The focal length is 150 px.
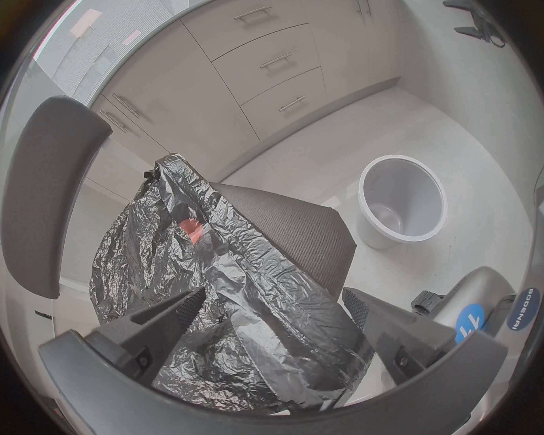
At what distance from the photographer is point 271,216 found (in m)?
0.143

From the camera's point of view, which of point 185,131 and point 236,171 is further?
point 236,171

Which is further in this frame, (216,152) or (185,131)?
(216,152)

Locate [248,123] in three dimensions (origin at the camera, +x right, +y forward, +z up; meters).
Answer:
(-0.111, 0.617, 0.454)

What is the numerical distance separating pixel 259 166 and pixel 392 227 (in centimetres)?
72.2

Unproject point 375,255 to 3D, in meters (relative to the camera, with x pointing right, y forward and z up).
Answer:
(0.370, 0.449, -0.131)

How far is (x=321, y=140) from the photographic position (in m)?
0.727

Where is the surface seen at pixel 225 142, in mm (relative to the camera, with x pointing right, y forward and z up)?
(-226, 648, 369)

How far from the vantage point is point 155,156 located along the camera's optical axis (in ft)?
1.708

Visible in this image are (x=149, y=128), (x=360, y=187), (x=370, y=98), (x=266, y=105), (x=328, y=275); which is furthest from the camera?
(x=370, y=98)

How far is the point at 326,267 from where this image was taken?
0.347ft

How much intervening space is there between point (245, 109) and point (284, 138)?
0.337 meters

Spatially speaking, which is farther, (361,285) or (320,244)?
(361,285)

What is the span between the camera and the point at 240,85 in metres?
0.460

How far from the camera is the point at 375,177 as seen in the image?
1.195ft

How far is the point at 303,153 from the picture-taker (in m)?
0.738

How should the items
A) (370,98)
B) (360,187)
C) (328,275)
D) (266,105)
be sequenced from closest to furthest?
(328,275)
(360,187)
(266,105)
(370,98)

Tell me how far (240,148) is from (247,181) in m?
0.182

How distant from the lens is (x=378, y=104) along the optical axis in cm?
68.2

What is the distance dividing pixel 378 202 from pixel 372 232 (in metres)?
0.157

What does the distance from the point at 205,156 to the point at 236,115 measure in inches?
9.64

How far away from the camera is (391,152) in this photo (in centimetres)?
55.6

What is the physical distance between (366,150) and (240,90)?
2.096 ft
